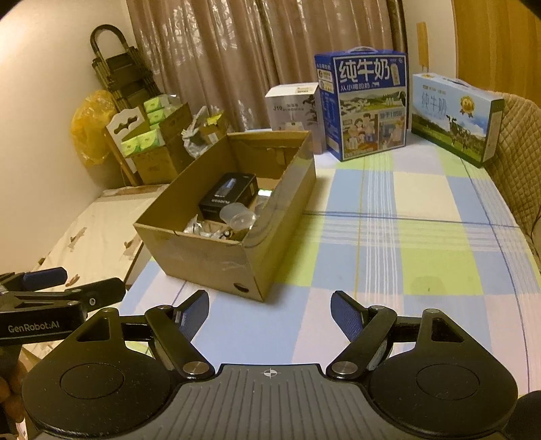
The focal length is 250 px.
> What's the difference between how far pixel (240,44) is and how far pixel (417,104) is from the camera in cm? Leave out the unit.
73.4
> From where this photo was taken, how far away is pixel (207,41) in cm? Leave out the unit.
136.2
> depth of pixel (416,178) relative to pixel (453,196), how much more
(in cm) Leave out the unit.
7.1
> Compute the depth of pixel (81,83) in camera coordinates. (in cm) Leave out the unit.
115.4
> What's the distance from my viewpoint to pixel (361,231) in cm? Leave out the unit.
45.1
